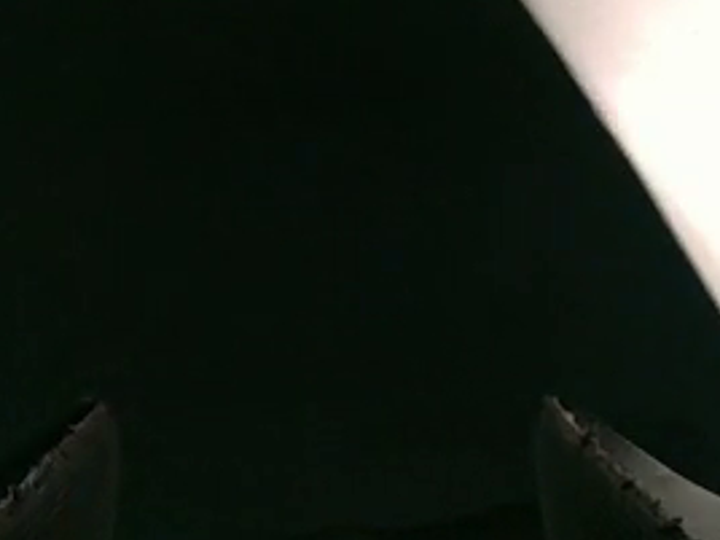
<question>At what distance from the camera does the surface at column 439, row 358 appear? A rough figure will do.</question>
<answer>Estimated at 21 centimetres.</answer>
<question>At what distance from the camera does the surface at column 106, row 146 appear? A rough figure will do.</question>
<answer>Estimated at 19 centimetres.</answer>
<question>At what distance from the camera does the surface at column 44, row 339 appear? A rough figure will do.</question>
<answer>Estimated at 22 centimetres.</answer>
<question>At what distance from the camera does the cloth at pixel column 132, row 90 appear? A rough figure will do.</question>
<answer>Estimated at 19 centimetres.</answer>
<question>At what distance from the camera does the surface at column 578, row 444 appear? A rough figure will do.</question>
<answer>Estimated at 12 centimetres.</answer>
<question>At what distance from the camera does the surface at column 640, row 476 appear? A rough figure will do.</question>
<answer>Estimated at 11 centimetres.</answer>
